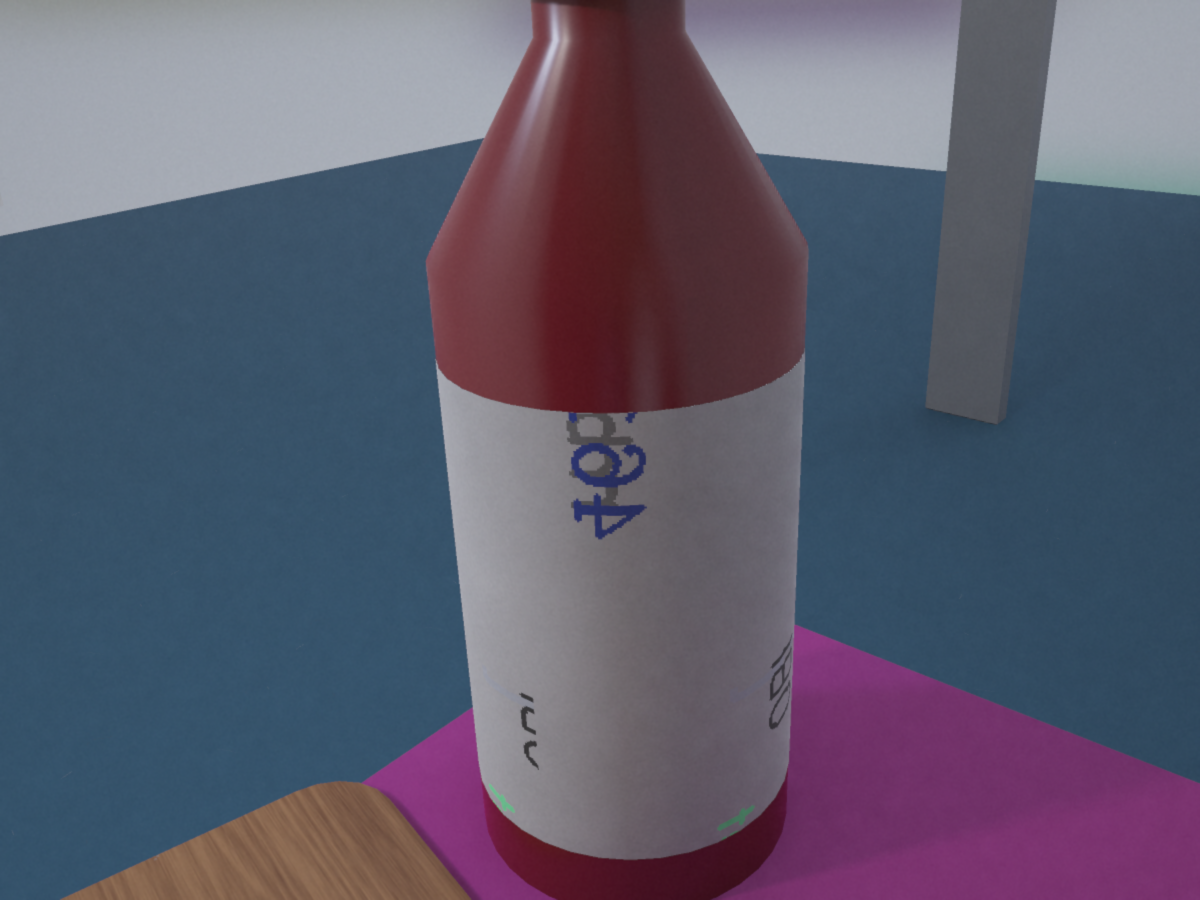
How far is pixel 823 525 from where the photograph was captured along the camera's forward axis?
182.0 centimetres

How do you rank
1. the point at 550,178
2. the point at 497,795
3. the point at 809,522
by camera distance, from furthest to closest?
1. the point at 809,522
2. the point at 497,795
3. the point at 550,178

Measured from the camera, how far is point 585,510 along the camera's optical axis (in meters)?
0.19

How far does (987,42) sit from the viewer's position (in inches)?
75.67

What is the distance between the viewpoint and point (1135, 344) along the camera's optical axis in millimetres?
2542

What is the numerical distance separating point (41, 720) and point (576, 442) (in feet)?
4.86

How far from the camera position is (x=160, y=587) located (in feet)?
5.65

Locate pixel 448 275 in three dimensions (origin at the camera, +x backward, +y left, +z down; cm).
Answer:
(-18.6, 2.6, -2.9)

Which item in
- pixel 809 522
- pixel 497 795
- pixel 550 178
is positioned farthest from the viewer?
pixel 809 522

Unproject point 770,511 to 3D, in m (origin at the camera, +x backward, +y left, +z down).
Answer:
(-0.200, -0.031, 0.011)

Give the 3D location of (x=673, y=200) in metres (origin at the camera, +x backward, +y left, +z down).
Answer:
(-0.174, -0.012, -0.039)

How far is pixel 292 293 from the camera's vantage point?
3208mm

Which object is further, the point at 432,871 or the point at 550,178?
the point at 432,871

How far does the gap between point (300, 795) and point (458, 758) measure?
1.49 inches

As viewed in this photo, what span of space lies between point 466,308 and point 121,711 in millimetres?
1441

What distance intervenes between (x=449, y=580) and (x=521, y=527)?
1.54m

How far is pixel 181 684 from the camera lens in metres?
1.49

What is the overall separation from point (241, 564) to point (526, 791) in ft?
5.45

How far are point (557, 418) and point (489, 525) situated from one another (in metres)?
0.03

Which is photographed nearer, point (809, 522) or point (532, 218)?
point (532, 218)

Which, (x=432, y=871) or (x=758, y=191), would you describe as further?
(x=432, y=871)

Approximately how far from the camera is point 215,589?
171.1 centimetres

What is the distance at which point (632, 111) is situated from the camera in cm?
17.5
